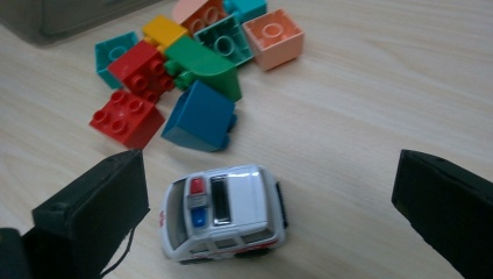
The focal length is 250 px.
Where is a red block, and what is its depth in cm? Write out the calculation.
Pixel: (129, 120)
Opposite edges: (105, 105), (154, 133)
Size in pixels = √((154 − 105)² + (133 − 105)²) = 56 px
Actual size ≈ 3.5 cm
Depth = focal length × actual size ÷ size in pixels = 250 × 3.5 ÷ 56 = 15.6 cm
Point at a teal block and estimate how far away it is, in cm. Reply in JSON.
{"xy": [221, 36], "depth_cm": 17.9}
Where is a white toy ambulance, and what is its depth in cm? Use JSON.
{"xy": [223, 216], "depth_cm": 10.4}
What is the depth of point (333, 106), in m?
0.167
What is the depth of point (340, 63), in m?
0.182
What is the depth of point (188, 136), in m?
0.145
